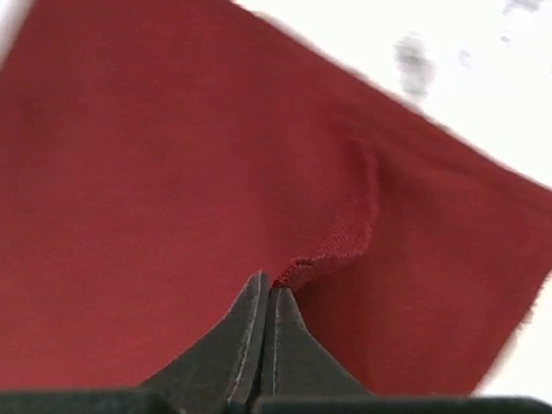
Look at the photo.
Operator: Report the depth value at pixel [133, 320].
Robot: About 23.5 cm.
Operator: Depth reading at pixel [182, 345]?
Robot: About 23.1 cm.
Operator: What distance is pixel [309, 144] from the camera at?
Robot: About 21.9 cm.
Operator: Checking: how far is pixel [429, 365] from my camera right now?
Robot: About 21.0 cm.
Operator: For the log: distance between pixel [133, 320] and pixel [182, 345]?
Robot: About 2.5 cm.
